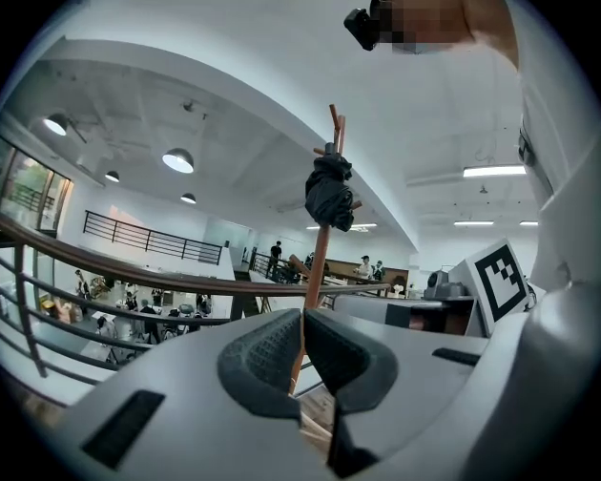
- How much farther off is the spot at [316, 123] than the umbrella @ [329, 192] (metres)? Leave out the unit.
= 0.80
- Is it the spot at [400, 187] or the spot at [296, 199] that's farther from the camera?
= spot at [296, 199]
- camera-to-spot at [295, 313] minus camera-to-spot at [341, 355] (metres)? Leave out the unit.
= 0.03
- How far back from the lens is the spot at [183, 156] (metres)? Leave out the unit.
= 1.61
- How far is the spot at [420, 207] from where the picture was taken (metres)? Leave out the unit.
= 3.80
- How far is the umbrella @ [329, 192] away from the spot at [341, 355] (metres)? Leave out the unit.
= 0.29
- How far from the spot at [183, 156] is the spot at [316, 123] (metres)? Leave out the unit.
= 1.97
